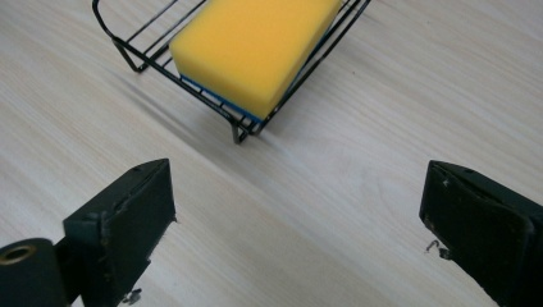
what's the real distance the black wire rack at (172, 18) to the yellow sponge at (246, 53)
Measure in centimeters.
Roughly 13.6 cm
